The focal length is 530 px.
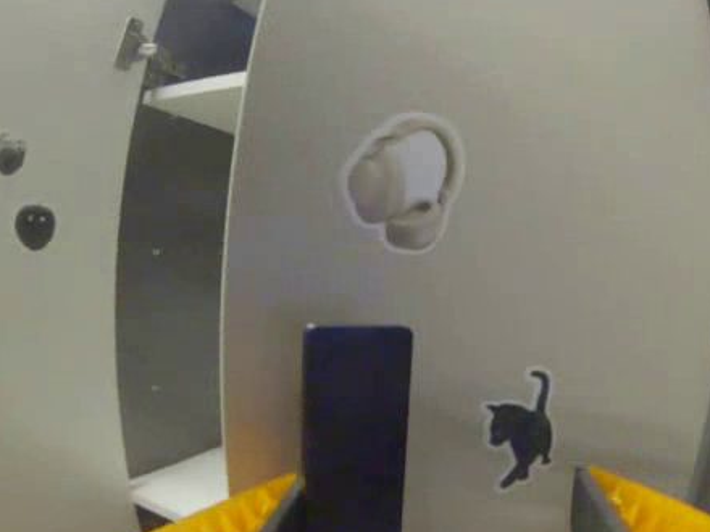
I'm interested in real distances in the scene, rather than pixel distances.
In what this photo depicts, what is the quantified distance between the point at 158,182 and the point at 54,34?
20.4cm

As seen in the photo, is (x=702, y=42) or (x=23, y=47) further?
(x=23, y=47)

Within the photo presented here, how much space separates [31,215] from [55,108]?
3.93 inches

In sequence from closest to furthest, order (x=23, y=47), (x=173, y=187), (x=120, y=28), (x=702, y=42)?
1. (x=702, y=42)
2. (x=23, y=47)
3. (x=120, y=28)
4. (x=173, y=187)

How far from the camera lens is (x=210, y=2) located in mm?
497

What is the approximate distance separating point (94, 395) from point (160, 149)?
0.275 meters

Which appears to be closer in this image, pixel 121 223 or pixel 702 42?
pixel 702 42

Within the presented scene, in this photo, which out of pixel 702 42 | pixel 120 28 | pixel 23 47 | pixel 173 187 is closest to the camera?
pixel 702 42

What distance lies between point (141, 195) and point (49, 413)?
0.245 m

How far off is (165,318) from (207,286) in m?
0.073

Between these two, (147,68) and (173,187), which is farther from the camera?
(173,187)

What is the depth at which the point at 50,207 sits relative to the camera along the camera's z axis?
0.372 m

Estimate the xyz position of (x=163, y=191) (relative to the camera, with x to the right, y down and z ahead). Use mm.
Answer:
(-197, -85, 500)

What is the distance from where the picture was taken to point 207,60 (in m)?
0.513

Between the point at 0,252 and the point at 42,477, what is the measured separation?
209mm

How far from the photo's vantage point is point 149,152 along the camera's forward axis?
1.563 feet

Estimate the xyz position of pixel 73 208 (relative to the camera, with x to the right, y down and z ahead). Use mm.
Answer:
(-242, -54, 393)

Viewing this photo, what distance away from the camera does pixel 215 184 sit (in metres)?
0.569

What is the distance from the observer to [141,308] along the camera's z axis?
1.582 ft

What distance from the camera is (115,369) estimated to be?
1.431 ft

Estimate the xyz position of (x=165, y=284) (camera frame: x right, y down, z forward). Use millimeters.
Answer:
(-197, 21, 512)

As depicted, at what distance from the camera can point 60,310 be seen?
38.5 centimetres

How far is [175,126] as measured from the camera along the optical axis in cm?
50.2
